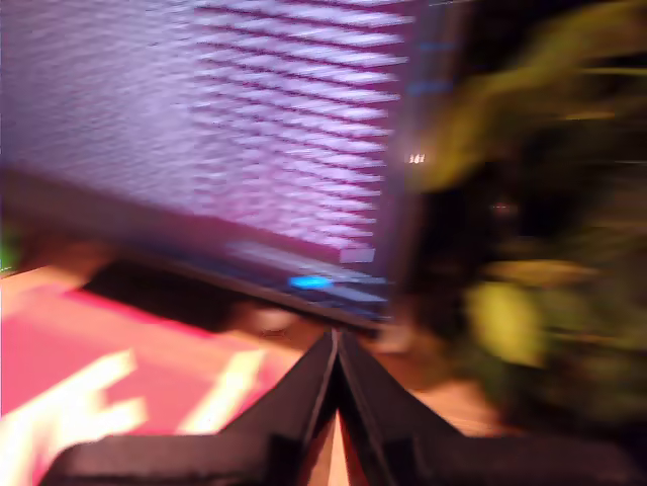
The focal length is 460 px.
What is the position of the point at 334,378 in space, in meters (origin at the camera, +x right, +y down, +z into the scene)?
(0.001, 0.032, 0.109)

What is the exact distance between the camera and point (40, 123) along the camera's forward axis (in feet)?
1.245

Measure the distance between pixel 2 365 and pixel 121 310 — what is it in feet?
0.274

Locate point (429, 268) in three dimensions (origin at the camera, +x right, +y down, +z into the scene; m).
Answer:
(0.096, 0.025, 0.441)

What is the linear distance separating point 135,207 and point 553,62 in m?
0.323

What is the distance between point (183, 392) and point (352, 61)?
0.240 meters

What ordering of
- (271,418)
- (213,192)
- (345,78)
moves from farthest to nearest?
(213,192) > (345,78) > (271,418)

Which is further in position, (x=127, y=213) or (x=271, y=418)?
(x=127, y=213)

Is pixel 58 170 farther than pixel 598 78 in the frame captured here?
Yes

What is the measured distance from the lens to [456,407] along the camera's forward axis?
0.442m

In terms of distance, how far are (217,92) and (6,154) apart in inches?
9.35

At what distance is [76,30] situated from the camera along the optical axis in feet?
1.074

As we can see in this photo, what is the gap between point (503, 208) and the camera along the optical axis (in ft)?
1.226

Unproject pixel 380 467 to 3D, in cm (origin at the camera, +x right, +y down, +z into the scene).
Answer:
(0.8, 3.6, 7.3)

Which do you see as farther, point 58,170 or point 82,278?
point 82,278

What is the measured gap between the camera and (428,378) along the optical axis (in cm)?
46.6

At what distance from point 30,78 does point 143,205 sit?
0.420ft

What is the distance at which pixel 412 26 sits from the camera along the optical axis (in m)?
0.251

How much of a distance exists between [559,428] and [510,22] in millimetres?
306

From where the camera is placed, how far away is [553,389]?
32.4cm

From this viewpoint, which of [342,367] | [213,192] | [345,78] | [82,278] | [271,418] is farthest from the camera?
[82,278]

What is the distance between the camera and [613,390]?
26.4cm

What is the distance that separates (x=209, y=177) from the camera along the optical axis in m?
0.345
